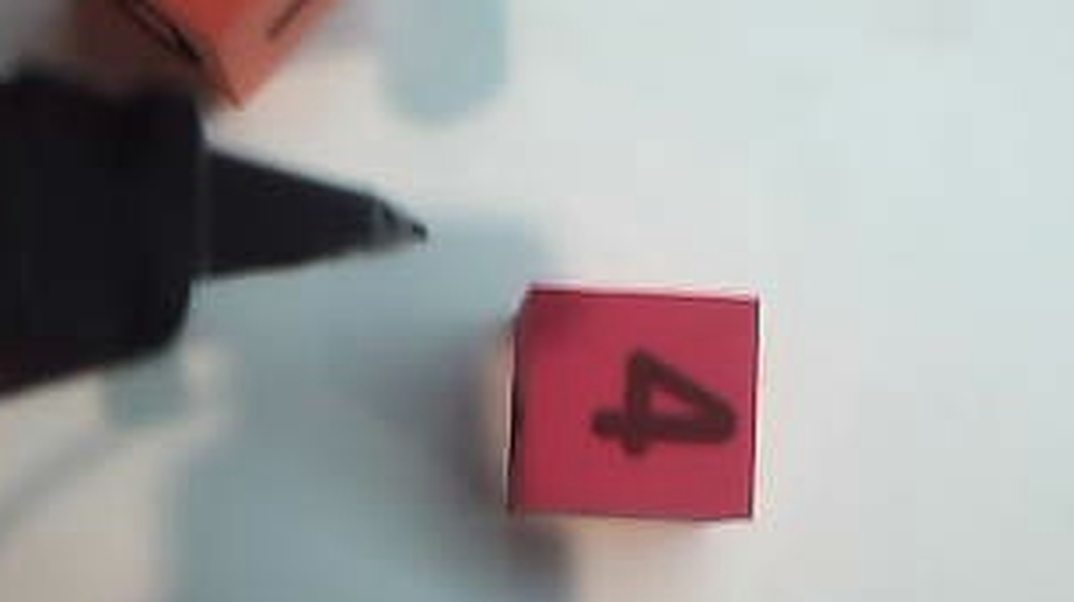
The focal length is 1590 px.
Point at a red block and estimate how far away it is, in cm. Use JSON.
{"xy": [638, 383], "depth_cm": 34.2}
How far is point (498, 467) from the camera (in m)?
0.387
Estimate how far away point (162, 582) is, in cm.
37.4
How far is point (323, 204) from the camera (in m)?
0.217
